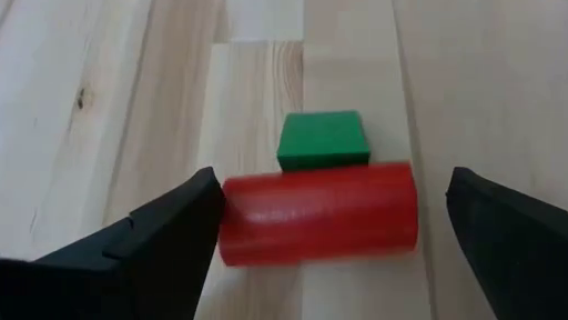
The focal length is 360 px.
[request] The red block at (317, 213): offset from the fingertips, in the hand frame?
[reply] 0.5 cm left, 0.9 cm down, 0.1 cm back
